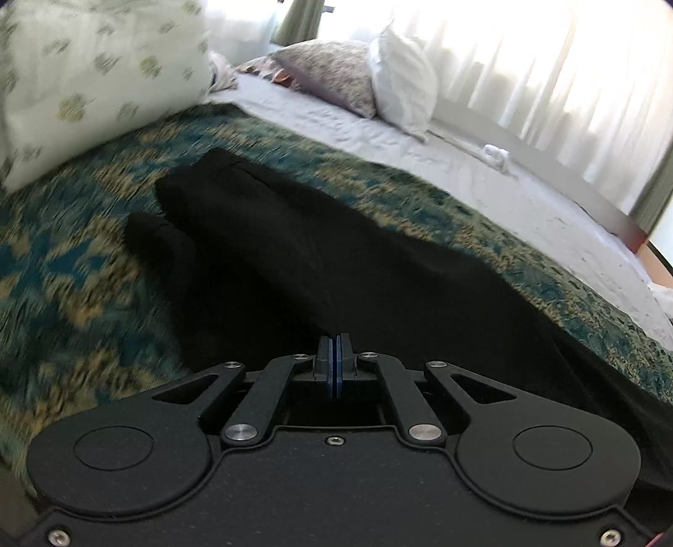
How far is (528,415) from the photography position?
59 millimetres

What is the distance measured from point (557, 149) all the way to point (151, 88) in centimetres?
171.0

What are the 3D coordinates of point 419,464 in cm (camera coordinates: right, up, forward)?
(1.6, -3.8, 5.0)

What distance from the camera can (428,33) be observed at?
1219mm

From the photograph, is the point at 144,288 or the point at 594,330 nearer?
the point at 144,288

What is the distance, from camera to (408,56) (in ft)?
2.708

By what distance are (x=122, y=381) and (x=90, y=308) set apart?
6.8 centimetres

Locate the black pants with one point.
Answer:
(319, 261)

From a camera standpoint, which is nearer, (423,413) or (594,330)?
(423,413)

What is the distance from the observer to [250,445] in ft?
0.180

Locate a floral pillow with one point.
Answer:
(96, 72)

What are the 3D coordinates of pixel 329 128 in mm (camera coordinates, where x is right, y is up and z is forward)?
(-10, 316, 682)

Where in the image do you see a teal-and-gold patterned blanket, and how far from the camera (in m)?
[79, 269], 0.196 m

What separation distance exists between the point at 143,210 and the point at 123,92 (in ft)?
0.746

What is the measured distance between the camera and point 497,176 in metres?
0.933

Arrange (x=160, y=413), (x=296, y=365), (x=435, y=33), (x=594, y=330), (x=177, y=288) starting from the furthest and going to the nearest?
(x=435, y=33) > (x=594, y=330) > (x=177, y=288) > (x=296, y=365) > (x=160, y=413)

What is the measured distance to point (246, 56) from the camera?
1300mm

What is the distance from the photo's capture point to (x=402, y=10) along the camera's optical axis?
46.69 inches

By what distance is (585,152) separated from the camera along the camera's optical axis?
1.175m

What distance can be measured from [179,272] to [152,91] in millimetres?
378
